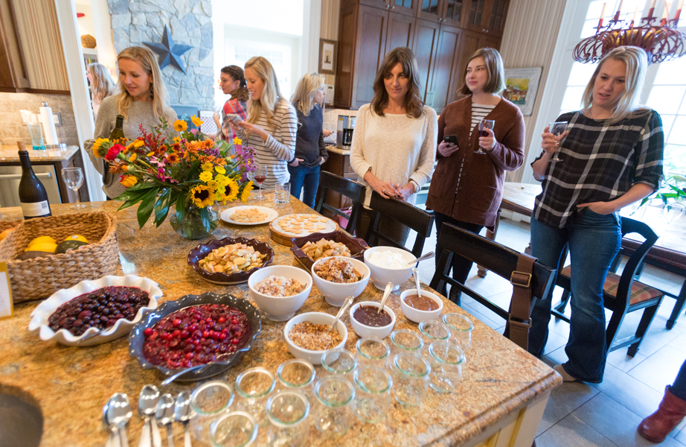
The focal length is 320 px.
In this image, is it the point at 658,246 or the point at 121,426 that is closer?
the point at 121,426

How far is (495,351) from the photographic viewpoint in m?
0.82

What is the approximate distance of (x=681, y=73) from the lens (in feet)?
10.9

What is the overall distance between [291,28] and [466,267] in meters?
6.11

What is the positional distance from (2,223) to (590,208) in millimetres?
2267

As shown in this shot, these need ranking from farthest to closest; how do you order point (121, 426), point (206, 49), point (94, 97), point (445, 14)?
1. point (206, 49)
2. point (445, 14)
3. point (94, 97)
4. point (121, 426)

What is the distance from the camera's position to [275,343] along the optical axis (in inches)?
31.3

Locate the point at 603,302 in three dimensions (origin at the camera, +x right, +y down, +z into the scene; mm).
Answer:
(1338, 404, 1660)

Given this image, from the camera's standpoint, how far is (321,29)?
151 inches

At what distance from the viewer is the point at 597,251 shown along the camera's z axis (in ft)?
4.91

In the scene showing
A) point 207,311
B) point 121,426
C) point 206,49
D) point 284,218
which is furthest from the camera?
point 206,49

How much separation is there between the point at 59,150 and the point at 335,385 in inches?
130

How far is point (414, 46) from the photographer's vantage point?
4.11 m

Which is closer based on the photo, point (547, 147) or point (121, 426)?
point (121, 426)

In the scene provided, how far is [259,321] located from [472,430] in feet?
1.64

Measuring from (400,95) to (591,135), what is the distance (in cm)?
93

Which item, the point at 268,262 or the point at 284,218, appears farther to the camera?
the point at 284,218

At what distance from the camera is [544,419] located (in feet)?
5.16

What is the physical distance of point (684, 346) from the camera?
2.18 meters

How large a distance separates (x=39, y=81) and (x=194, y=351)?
340cm

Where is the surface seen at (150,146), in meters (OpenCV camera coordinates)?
(-0.70, -0.28, 1.17)

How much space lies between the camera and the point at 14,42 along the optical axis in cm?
257

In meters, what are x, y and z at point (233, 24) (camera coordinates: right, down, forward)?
(-1.96, -3.53, 5.75)
